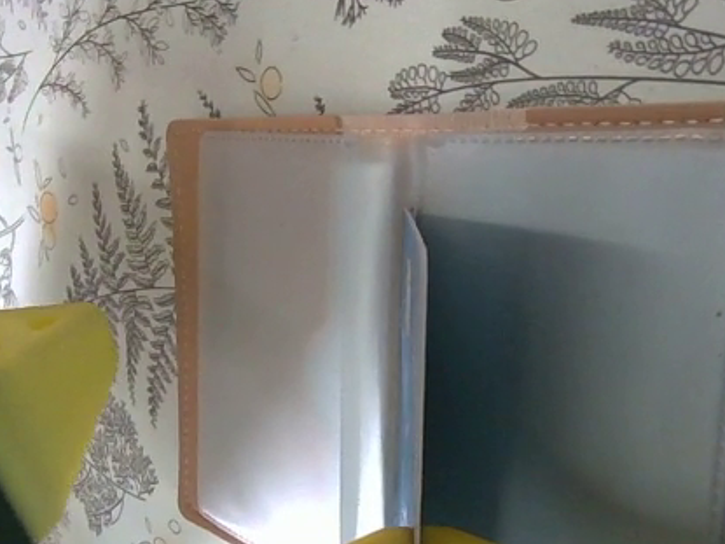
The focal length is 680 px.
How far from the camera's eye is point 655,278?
97 mm

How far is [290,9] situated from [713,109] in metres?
0.092

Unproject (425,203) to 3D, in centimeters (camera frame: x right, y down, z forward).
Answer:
(1.2, -1.2, 12.6)

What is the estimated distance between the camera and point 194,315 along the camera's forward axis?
18.4 centimetres

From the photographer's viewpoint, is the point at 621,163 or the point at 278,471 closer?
the point at 621,163

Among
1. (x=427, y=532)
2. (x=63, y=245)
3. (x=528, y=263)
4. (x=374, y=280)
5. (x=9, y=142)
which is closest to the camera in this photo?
(x=427, y=532)

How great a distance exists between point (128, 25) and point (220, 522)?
0.455 feet

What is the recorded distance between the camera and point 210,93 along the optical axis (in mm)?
171

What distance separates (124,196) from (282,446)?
0.092 metres

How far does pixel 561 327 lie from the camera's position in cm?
10.8

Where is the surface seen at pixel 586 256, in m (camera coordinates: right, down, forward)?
(0.035, -0.002, 0.105)

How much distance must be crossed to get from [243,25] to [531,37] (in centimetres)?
7.7

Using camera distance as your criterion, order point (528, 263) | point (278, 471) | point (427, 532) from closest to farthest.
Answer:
point (427, 532), point (528, 263), point (278, 471)

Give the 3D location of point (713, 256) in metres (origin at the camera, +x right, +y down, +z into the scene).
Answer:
(0.049, -0.002, 0.092)

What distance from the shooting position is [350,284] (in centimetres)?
14.0

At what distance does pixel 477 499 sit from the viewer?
121 millimetres

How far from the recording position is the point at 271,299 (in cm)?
16.0

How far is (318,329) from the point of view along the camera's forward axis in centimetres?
14.9

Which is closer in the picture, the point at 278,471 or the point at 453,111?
the point at 453,111

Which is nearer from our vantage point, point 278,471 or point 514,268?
point 514,268

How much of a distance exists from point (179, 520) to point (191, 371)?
0.048 m

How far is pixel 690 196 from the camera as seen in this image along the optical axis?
9.4 cm

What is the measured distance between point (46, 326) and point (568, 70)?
0.099 m
